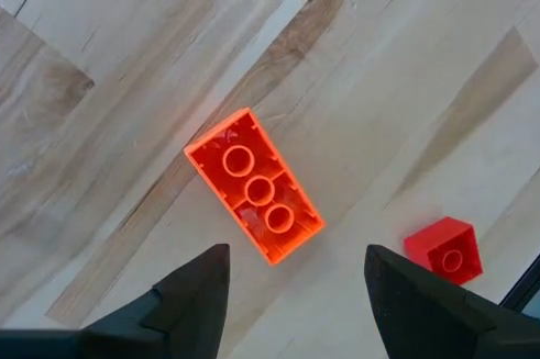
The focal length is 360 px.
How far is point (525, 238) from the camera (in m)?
0.24
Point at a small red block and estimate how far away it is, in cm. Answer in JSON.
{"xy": [440, 247], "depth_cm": 19.2}
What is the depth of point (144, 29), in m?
0.15
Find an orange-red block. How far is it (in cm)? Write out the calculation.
Location: (238, 160)
Endpoints: (215, 127), (300, 244)
Size in the image = √((300 - 215)² + (244 - 127)²) = 145 px
Real size ≈ 6.4 cm
Distance = focal length · real size / size in the image = 360 · 6.4 / 145 = 15.9 cm
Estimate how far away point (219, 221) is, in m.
0.17
